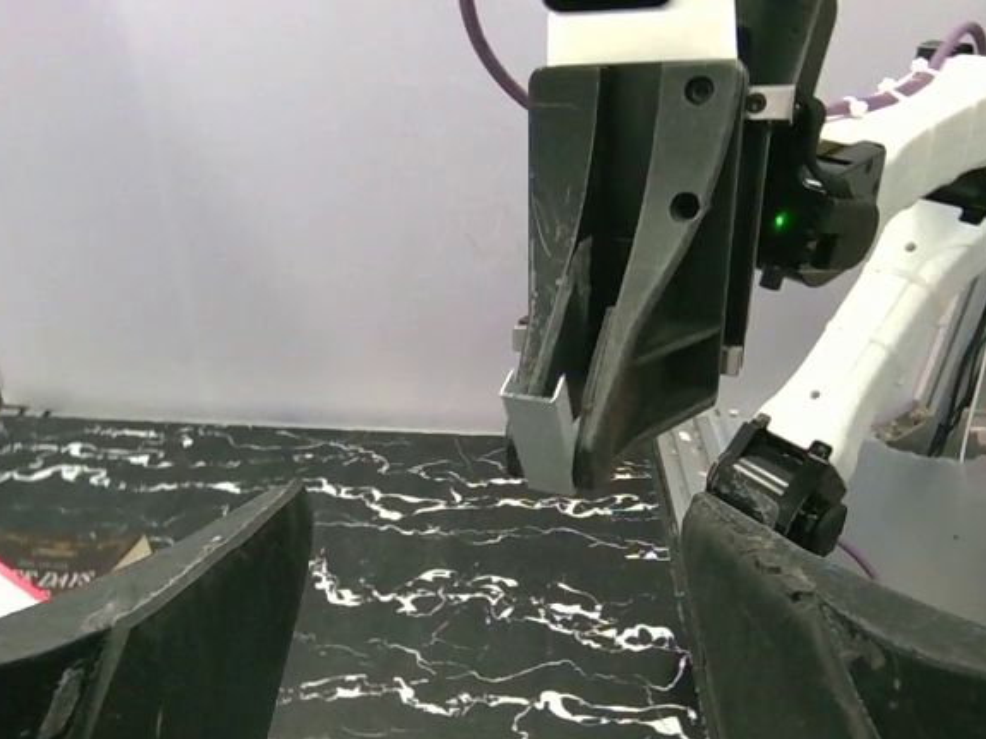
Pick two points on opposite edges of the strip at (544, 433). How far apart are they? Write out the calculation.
Real size ≈ 1.7 cm
Endpoints: (506, 433), (577, 433)
Size in pixels = 577 − 506 = 71 px
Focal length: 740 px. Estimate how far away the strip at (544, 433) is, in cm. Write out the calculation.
Depth = focal length × real size / size in pixels = 740 × 1.7 / 71 = 17.7 cm
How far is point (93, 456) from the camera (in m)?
0.733
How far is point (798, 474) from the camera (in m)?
0.480
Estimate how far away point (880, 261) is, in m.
0.515
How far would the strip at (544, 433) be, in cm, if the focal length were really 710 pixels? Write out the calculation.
Depth = focal length × real size / size in pixels = 710 × 1.7 / 71 = 17.0 cm
